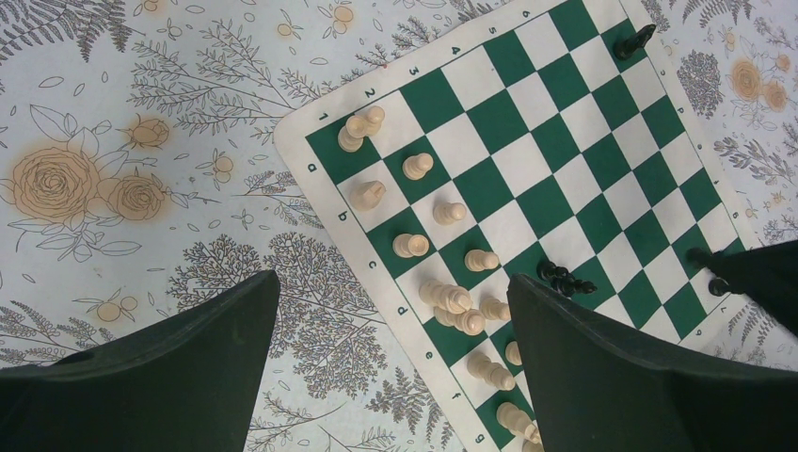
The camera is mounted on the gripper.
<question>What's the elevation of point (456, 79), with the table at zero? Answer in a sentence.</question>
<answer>Relative to the table, the height of point (456, 79) is 0mm.</answer>
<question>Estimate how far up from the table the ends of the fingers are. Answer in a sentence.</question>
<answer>The fingertips are 123mm off the table.</answer>
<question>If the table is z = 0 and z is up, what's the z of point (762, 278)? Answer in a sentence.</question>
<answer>Measured up from the table, point (762, 278) is at 91mm.</answer>
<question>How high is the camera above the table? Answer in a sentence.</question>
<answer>The camera is 267mm above the table.</answer>
